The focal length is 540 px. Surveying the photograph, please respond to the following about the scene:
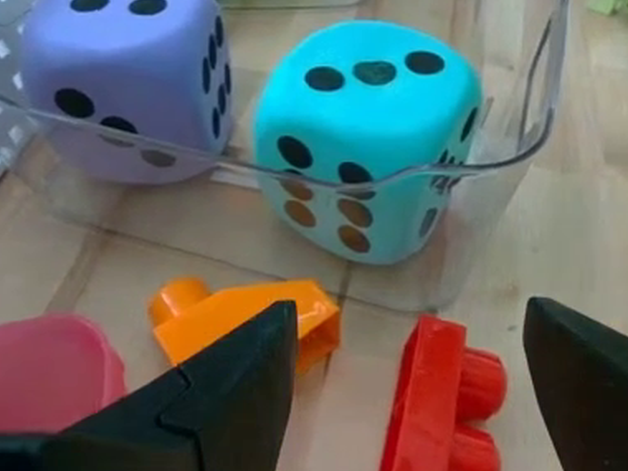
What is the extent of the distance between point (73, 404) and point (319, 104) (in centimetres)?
14.2

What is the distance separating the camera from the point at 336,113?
8.01 inches

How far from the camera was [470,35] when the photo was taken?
1.250ft

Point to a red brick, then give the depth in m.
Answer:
[443, 410], 0.185 m

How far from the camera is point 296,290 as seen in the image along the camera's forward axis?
0.719 ft

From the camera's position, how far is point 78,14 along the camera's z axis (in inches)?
9.76

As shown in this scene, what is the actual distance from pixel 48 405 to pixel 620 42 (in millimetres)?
419

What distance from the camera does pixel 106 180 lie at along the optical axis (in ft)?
0.985

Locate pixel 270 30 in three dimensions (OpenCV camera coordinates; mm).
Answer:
(-31, -148, 388)

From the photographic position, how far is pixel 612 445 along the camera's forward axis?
0.234 ft

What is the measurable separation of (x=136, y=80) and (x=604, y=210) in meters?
0.244

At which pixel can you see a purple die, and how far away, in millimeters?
(129, 71), 236 millimeters

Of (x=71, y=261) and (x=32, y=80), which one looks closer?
(x=32, y=80)

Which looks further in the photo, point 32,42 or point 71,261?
point 71,261

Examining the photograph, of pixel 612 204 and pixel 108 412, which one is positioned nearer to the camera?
pixel 108 412

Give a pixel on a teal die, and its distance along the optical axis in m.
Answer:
(362, 139), 0.199 m

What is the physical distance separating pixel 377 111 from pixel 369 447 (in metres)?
0.130

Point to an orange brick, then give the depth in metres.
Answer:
(227, 311), 0.215 metres

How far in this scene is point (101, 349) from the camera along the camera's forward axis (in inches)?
6.67

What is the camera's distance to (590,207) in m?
0.278

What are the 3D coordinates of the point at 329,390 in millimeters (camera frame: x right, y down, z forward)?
(7, 65, 224)
